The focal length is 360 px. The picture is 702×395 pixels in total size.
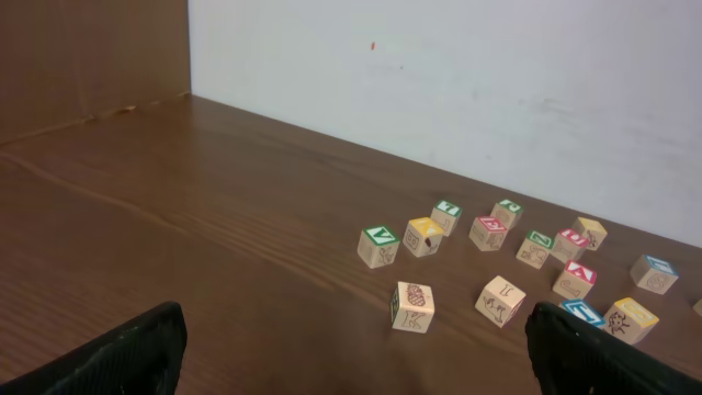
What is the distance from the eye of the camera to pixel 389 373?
271 millimetres

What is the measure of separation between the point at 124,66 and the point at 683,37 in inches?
31.14

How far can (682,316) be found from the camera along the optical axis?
0.393 m

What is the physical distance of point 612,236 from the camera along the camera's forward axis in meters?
0.521

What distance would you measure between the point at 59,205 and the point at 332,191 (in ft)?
0.992

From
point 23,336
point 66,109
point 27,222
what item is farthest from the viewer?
point 66,109

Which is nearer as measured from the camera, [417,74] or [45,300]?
[45,300]

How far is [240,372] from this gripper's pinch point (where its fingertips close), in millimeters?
196

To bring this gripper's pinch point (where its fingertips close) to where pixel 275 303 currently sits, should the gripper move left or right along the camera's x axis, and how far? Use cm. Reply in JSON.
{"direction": "left", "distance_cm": 6.6}

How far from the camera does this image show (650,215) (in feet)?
1.793

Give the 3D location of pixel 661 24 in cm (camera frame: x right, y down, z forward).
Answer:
(39.2, -22.0, 44.8)

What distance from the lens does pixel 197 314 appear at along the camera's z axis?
0.285m

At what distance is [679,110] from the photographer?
48.0cm

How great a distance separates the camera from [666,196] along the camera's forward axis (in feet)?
1.735

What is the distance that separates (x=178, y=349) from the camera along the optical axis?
0.092m

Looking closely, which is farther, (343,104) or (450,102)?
(343,104)

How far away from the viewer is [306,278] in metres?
0.340

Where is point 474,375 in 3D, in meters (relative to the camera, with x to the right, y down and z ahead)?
(0.096, 0.141, 0.282)

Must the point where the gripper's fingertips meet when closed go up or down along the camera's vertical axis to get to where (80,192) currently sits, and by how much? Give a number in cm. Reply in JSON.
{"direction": "up", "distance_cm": 4.0}

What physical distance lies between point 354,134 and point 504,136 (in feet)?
0.820

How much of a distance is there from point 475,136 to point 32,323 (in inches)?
22.49

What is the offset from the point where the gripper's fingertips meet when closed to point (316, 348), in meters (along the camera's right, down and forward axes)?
(-0.028, 0.084, 0.182)

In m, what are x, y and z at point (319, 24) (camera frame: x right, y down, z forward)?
(-0.055, -0.284, 0.580)

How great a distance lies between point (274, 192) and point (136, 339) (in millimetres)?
390

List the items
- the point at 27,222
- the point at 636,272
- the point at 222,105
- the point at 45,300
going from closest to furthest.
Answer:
1. the point at 45,300
2. the point at 27,222
3. the point at 636,272
4. the point at 222,105

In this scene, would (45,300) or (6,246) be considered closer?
(45,300)

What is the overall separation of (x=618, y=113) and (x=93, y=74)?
76.5 cm
